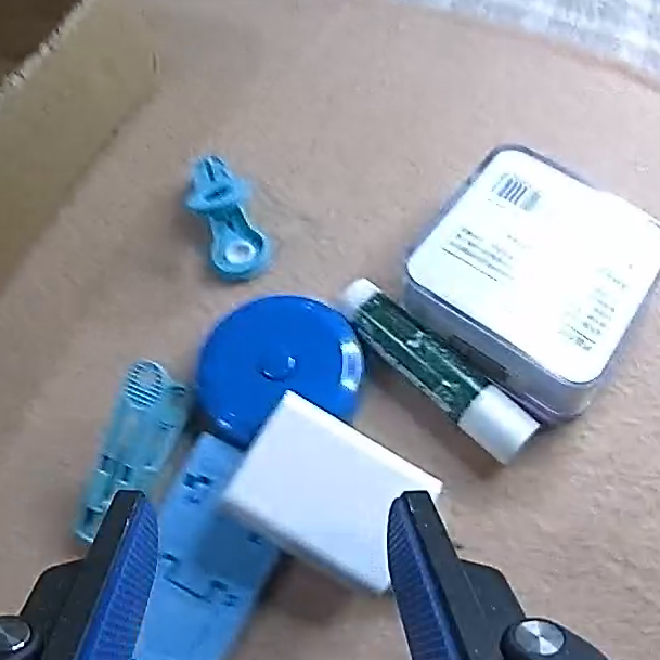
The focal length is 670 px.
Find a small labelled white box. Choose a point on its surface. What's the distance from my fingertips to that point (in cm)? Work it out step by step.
Where the fingertips would meet: at (275, 519), depth ~ 12.9 cm
Small labelled white box: at (318, 486), depth ~ 15.8 cm
Forward = object depth - fingertip depth = 15.8 - 12.9 = 2.9 cm
Right of the fingertips ~ 1.0 cm
Down from the fingertips ~ 0.0 cm
Straight-line distance = sqrt(forward**2 + right**2 + down**2) = sqrt(2.9**2 + 1.0**2 + 0.0**2) = 3.1 cm
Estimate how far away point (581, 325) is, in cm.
17.3
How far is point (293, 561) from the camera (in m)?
0.180
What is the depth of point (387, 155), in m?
0.245
